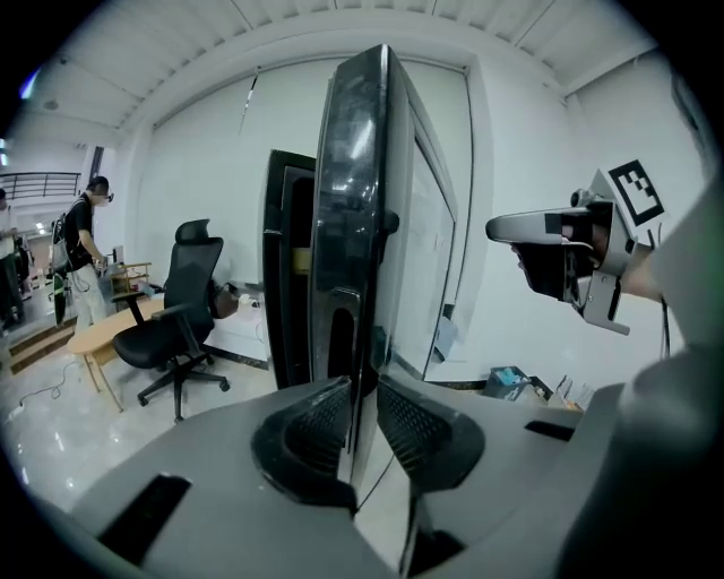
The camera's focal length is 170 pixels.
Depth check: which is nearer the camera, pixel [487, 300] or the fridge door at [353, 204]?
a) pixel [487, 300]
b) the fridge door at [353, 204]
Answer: b
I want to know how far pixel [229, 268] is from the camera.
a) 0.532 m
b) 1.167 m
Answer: b
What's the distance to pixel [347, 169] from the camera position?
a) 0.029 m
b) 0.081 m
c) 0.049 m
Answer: b
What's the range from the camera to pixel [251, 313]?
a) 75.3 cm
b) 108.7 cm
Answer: b
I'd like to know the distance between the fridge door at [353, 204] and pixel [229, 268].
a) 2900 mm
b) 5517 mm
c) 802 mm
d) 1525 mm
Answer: d
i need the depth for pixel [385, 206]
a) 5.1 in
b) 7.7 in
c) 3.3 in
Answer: c
